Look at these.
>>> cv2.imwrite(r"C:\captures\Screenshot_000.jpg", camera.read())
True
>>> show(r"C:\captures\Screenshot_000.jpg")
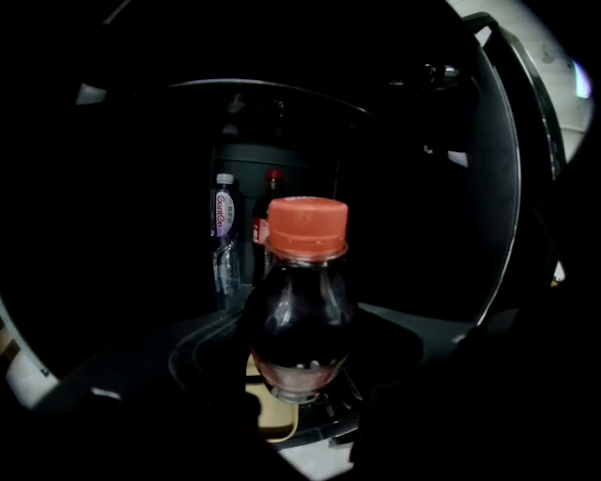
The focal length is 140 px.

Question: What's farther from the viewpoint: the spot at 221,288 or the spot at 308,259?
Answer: spot at 221,288

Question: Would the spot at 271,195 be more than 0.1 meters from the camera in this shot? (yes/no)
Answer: Yes.

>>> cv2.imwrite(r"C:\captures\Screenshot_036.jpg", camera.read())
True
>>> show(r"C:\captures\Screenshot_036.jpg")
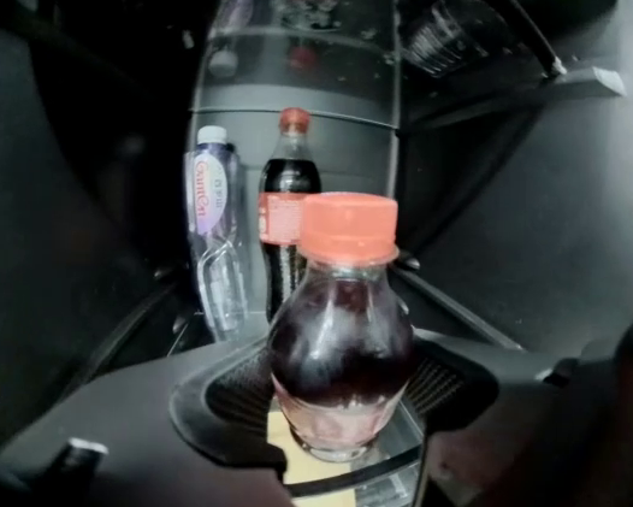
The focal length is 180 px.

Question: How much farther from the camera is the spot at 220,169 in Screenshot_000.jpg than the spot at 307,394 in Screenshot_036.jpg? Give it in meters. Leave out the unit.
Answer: 0.172

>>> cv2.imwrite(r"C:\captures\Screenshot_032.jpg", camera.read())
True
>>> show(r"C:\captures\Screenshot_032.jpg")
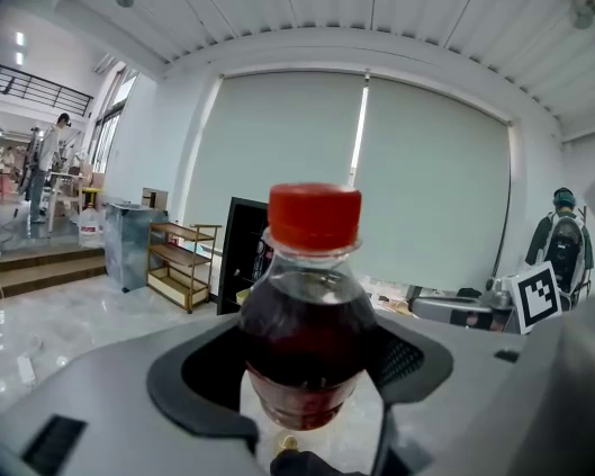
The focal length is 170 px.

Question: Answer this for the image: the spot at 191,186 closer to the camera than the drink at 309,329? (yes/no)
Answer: No.

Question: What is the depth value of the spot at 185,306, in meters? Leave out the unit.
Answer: 1.381

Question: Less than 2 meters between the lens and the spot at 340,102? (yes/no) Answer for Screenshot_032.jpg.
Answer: Yes.

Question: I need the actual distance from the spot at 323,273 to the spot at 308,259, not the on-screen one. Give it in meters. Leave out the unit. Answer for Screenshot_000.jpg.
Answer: 0.015

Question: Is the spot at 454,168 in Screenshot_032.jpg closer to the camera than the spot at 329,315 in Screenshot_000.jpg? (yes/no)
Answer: No.

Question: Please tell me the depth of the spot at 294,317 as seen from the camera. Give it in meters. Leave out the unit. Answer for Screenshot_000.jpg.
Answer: 0.080

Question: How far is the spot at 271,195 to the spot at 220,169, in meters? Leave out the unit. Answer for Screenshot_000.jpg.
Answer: 0.134

